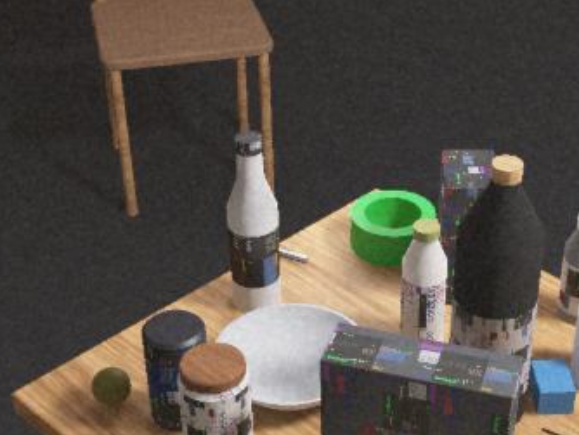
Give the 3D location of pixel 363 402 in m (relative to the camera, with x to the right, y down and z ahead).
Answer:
(0.066, 0.167, 1.013)

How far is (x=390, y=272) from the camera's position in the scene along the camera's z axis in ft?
4.78

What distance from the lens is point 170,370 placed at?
1169mm

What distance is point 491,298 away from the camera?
1.11 meters

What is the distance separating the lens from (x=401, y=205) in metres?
1.52

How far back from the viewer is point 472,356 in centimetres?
100.0

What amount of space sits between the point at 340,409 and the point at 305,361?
11.11 inches

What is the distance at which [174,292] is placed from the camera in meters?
2.82

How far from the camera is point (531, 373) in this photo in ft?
4.09

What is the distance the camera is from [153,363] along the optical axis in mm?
1173

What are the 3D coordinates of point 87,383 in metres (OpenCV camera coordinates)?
(-0.228, 0.188, 1.294)

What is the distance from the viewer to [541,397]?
3.965 ft

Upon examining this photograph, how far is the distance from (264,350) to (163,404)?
16.4 centimetres

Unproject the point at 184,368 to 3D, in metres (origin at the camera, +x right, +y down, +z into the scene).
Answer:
(-0.101, 0.146, 1.100)
